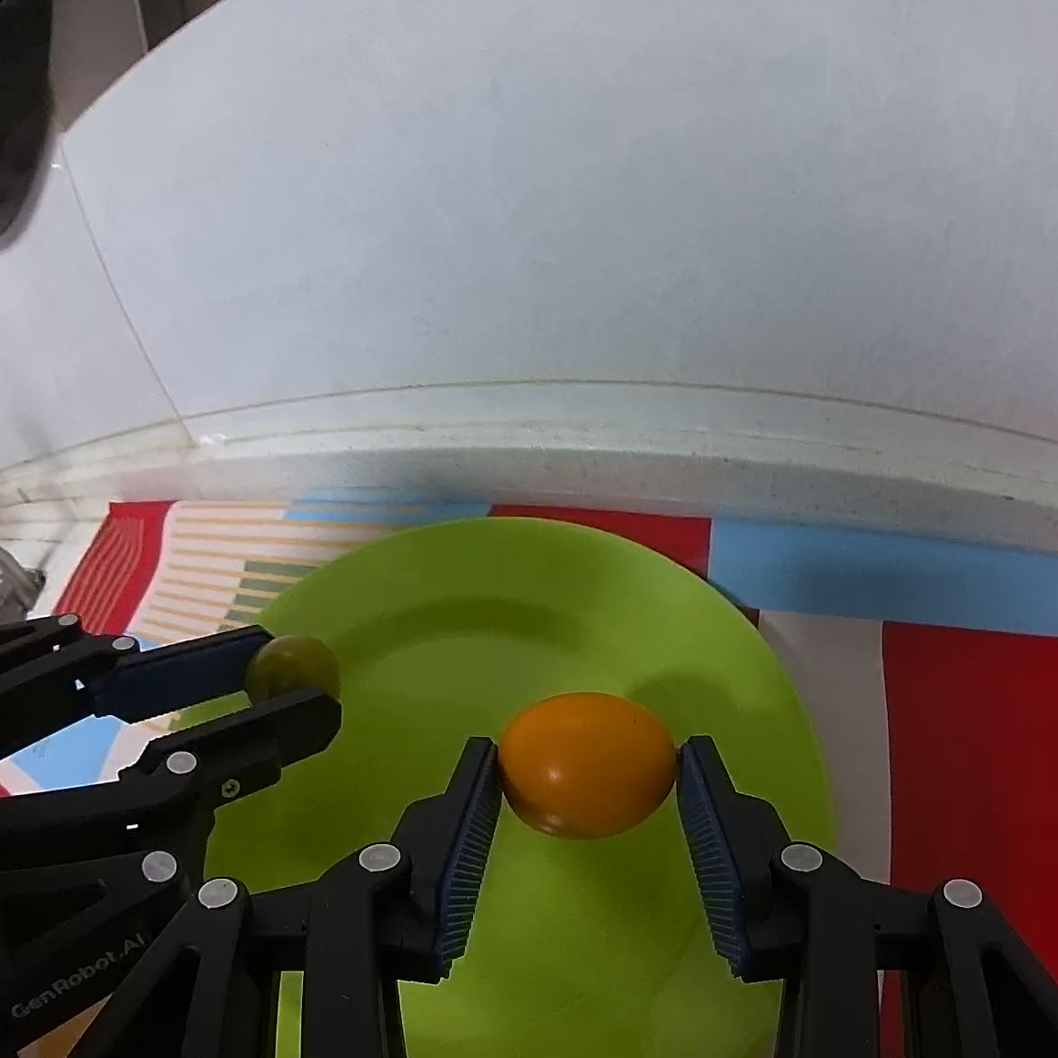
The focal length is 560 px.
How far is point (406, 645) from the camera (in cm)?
19.4
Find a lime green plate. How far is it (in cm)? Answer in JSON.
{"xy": [588, 1024], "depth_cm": 11.4}
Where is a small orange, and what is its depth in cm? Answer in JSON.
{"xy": [588, 765], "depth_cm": 10.6}
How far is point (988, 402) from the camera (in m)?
0.155
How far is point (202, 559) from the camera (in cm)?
24.2
